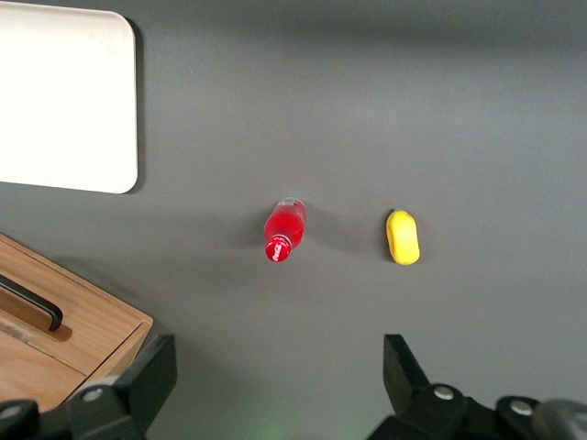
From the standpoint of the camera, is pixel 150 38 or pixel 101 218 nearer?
pixel 150 38

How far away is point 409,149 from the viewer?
0.537 metres

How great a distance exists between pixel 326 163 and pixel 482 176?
24.1 centimetres

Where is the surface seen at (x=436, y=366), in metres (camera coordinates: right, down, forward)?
(0.247, 0.261, 0.626)

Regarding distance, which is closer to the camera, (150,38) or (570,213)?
(150,38)

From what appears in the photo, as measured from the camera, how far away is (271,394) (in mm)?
656

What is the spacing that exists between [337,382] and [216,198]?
396 millimetres

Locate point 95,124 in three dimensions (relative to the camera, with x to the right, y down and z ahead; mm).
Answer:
(-314, -150, 546)

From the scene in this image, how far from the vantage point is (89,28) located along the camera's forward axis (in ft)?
1.679

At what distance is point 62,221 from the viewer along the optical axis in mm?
592

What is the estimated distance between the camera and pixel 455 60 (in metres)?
0.503

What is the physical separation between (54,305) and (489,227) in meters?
0.660

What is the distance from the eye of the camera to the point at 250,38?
50.8 centimetres

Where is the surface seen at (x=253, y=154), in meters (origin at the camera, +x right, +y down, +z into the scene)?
(-0.068, -0.102, 0.549)

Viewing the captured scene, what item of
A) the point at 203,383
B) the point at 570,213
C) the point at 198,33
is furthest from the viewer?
the point at 203,383

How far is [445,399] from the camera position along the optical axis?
91mm

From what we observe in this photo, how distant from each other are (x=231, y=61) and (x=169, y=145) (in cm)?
15.9

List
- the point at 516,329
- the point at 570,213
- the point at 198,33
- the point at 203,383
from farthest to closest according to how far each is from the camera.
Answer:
the point at 203,383
the point at 516,329
the point at 570,213
the point at 198,33

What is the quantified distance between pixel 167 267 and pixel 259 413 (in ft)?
1.089

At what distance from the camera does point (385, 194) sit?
55.5cm

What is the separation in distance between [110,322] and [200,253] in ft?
0.585

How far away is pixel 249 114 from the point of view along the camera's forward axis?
534 millimetres
